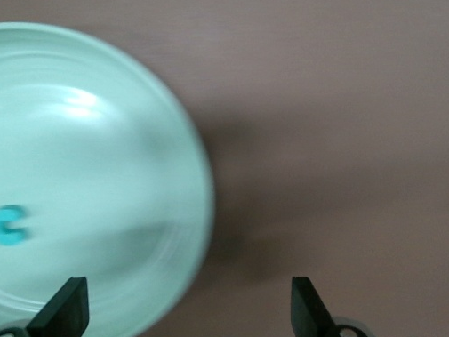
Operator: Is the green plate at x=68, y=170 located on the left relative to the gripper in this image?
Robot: Yes.
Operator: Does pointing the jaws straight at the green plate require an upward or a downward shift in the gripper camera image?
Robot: up
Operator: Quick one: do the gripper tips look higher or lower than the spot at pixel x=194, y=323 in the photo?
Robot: Higher.
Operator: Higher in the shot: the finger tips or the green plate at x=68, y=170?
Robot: The green plate at x=68, y=170.
